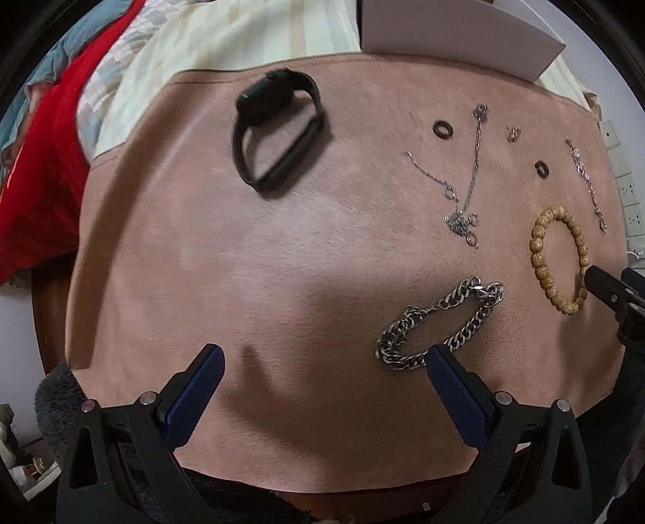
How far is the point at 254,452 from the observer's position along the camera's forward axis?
131mm

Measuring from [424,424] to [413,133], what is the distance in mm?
178

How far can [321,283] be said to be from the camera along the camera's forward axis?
130mm

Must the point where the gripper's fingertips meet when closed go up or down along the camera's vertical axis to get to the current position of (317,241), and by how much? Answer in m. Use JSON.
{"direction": "up", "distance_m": 0.052}

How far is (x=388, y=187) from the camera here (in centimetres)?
12.8

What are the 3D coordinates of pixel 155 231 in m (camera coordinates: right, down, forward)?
(-0.116, -0.029, 0.139)

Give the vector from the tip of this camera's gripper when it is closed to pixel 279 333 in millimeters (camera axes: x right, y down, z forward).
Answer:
(-25, -2, 0)

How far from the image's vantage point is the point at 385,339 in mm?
124

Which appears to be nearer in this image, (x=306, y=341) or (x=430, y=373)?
(x=430, y=373)

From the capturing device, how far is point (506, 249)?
120 mm

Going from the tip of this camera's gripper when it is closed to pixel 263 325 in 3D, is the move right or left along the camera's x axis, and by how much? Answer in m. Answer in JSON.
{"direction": "left", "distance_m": 0.034}

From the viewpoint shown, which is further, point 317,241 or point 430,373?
point 317,241

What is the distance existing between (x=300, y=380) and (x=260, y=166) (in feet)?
0.414

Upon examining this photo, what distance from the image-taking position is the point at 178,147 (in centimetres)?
13.7

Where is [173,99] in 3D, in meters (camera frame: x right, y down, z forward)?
(-0.110, -0.126, 0.120)

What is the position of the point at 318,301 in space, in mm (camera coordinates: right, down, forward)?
(-3, 15, 129)

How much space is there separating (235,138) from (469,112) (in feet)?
0.510

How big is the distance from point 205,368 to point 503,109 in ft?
0.830

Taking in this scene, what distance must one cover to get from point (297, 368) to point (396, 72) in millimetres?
207

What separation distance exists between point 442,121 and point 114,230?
0.801 feet

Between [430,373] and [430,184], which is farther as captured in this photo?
[430,184]

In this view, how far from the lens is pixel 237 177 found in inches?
5.31

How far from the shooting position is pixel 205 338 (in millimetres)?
135

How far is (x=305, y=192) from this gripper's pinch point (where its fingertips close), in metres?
0.080

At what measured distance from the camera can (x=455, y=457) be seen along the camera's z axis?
119mm
